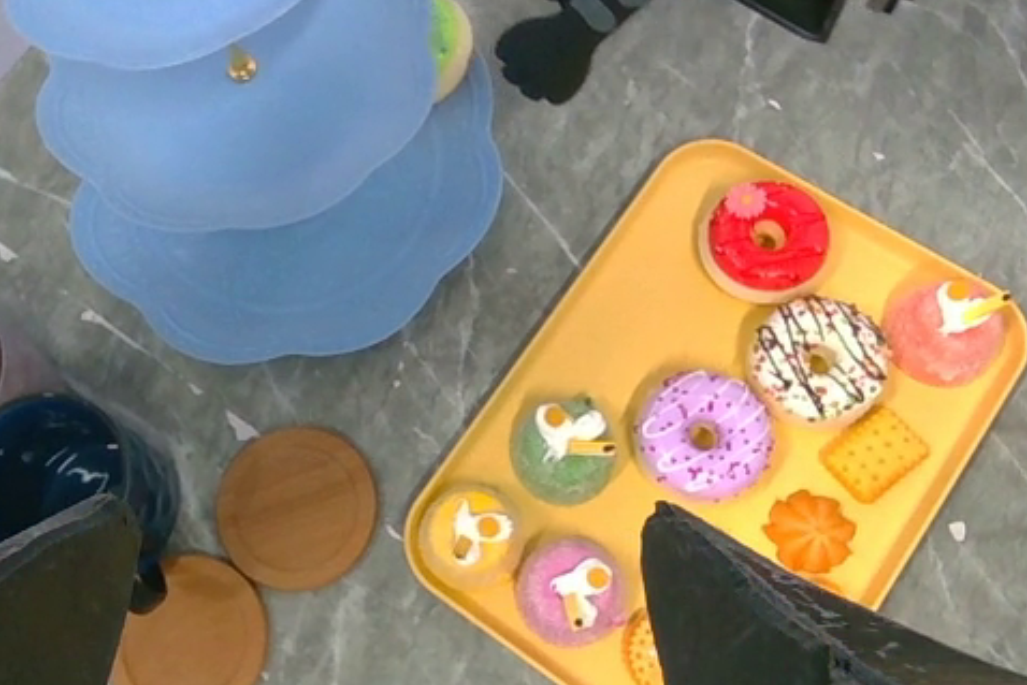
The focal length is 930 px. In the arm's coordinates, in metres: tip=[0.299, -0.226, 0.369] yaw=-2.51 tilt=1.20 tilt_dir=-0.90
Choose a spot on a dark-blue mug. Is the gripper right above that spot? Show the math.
Dark-blue mug: pixel (46, 456)
Going straight down, the gripper lands at: (475, 650)
Error right in the image ≈ -0.228 m
Error up in the image ≈ 0.097 m
Image right, in the arm's axes = (cos(yaw), sin(yaw)) = (cos(-2.51), sin(-2.51)) = (-0.807, -0.590)
Image up, in the arm's axes = (-sin(yaw), cos(yaw)) = (0.590, -0.807)
Move = error right × image right + error up × image up = -0.228 × (-0.807, -0.590) + 0.097 × (0.590, -0.807) = (0.241, 0.056) m
Target = tip + move = (0.299, -0.226) + (0.241, 0.056) = (0.540, -0.170) m
Distance to move = √(0.241² + 0.056²) = 0.247 m
Lined up (within 0.02 m)? 0.247 ≥ 0.02, so no
